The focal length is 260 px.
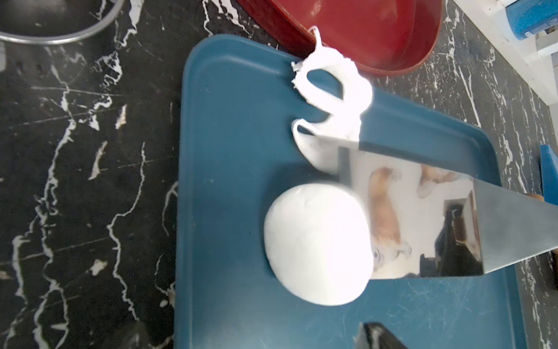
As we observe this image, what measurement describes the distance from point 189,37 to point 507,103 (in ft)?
1.66

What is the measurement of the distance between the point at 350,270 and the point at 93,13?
0.18 meters

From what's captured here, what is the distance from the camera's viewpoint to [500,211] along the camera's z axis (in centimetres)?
22.4

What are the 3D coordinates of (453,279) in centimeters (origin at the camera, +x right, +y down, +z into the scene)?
(16.4, 9.5, 26.0)

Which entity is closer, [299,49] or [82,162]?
[82,162]

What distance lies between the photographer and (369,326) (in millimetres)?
94

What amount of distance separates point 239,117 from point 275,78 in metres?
0.04

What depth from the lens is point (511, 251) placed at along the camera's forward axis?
221 mm

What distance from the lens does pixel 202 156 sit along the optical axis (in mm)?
143

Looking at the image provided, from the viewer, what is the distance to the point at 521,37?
0.48 m

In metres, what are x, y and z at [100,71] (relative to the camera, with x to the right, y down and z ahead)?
(-0.089, -0.048, 0.125)

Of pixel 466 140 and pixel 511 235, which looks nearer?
pixel 511 235

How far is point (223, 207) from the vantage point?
0.14m

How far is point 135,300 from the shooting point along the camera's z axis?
115 mm

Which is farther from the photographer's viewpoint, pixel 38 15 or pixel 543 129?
pixel 543 129

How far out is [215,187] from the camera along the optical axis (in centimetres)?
14.4

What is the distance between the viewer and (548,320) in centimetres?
38.5

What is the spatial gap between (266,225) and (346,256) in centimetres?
4.7

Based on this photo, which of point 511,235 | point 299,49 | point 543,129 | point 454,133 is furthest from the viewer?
point 543,129

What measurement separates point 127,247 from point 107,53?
0.304ft

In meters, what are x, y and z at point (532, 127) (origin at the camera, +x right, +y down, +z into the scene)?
(0.436, -0.074, 0.500)

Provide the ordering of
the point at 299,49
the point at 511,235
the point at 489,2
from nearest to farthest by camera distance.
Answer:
the point at 299,49, the point at 511,235, the point at 489,2

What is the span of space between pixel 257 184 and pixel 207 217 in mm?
37
